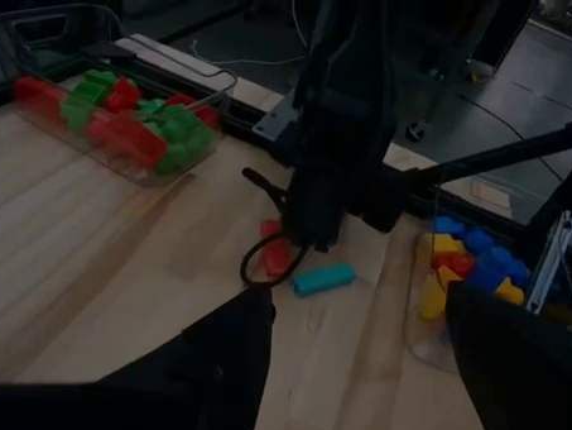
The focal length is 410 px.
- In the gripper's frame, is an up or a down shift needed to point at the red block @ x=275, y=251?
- down
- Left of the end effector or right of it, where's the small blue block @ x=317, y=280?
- left
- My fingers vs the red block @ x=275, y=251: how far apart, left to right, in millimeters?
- left by 71 millimeters
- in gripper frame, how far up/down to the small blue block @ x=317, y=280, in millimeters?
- down by 150 millimeters
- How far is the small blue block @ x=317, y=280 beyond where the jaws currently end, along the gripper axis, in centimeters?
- 31.0 centimeters
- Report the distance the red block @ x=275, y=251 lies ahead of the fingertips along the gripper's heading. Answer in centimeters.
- 33.7 centimeters
